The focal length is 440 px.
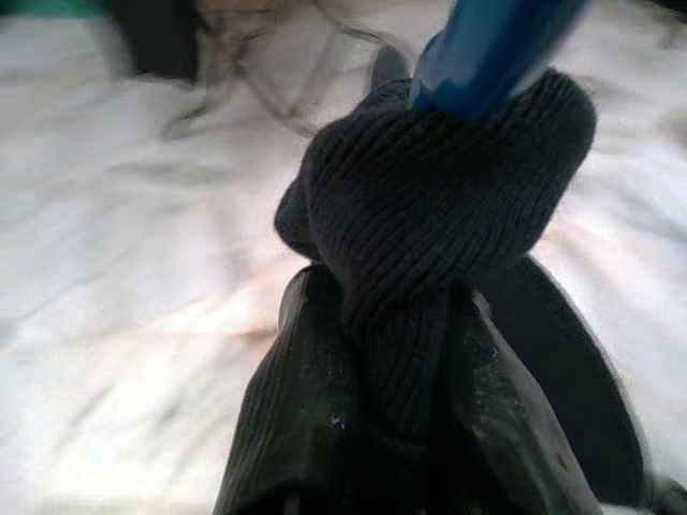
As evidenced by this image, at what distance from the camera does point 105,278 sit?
3.126 ft

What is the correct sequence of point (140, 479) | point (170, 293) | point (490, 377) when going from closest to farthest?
point (490, 377) → point (140, 479) → point (170, 293)

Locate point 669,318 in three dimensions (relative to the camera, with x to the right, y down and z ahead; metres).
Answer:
(0.602, 0.115, 0.812)

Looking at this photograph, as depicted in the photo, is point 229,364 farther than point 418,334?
Yes

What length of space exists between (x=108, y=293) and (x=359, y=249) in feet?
3.345

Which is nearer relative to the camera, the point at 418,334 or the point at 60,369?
the point at 418,334

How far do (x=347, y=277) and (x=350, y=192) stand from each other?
1.2 cm

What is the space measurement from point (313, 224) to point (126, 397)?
91.0 centimetres

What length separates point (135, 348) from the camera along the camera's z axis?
0.867 m

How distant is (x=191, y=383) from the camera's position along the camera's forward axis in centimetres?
82.5

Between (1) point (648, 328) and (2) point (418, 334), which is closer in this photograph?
(2) point (418, 334)

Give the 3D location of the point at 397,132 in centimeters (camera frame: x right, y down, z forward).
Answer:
(0.6, -1.6, 5.7)

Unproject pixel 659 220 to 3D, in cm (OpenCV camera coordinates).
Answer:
(64.6, -7.5, 89.9)

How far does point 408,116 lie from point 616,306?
93.0 centimetres

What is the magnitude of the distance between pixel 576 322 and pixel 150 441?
31.33 inches

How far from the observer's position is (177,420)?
0.798 metres

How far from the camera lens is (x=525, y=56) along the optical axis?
0.061 m

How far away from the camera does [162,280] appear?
93.5 cm

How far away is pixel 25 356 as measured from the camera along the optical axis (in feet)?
2.892

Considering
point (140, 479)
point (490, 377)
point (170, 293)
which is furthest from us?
point (170, 293)

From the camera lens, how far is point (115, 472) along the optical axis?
76.5cm

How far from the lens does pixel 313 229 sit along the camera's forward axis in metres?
0.066

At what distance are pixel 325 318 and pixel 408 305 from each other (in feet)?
0.040
